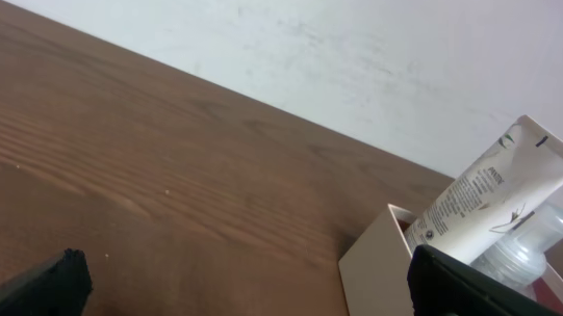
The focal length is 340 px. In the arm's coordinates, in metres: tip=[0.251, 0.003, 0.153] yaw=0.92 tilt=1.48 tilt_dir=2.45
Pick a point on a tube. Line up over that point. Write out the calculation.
Tube: at (521, 169)
Spot straight below the gripper: below the image
Gap right in the image ≈ 0.195 m
Gap up in the image ≈ 0.119 m
Image right, in the arm's axes = (cos(yaw), sin(yaw)) = (cos(0.92), sin(0.92)) = (0.606, 0.796)
Image up, in the arm's axes = (-sin(yaw), cos(yaw)) = (-0.796, 0.606)
Move = gap right · image right + gap up · image up = 0.195 · (0.606, 0.796) + 0.119 · (-0.796, 0.606) = (0.023, 0.227) m
Target = tip + move = (0.251, 0.003) + (0.023, 0.227) = (0.274, 0.230) m
Length of the move = √(0.023² + 0.227²) = 0.228 m
Already lined up (within 0.02 m)? 0.228 ≥ 0.02, so no
